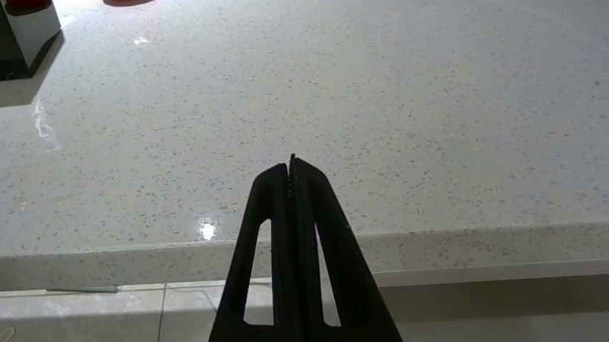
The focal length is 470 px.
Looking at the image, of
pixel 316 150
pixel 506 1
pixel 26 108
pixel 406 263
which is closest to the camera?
pixel 406 263

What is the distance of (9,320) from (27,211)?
3.604 feet

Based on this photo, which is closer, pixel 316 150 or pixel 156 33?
pixel 316 150

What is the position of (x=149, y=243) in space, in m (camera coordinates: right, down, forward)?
(-0.102, 0.047, 0.295)

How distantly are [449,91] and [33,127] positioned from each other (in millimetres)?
378

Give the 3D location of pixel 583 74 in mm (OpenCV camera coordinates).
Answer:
(259, -90, 472)

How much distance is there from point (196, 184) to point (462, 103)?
24.6 centimetres

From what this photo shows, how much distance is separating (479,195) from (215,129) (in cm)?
21.1

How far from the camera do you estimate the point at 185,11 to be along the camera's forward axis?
591 mm

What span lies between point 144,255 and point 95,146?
0.434 feet

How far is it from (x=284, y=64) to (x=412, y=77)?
126mm

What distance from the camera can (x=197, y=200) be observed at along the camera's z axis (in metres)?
0.327

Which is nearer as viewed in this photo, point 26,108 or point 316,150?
point 316,150

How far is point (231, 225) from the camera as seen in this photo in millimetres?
305

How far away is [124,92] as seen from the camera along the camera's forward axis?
442 mm

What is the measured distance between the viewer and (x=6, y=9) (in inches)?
16.50

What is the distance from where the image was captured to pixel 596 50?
0.507 m

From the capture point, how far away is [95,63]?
48.7cm

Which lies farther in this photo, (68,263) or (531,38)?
(531,38)

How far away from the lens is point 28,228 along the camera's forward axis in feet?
0.991

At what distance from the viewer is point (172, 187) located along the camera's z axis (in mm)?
337

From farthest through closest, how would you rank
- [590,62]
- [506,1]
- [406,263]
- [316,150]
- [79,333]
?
[79,333]
[506,1]
[590,62]
[316,150]
[406,263]

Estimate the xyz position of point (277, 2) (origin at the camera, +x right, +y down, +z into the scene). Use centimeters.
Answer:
(-3.7, -21.6, 60.8)
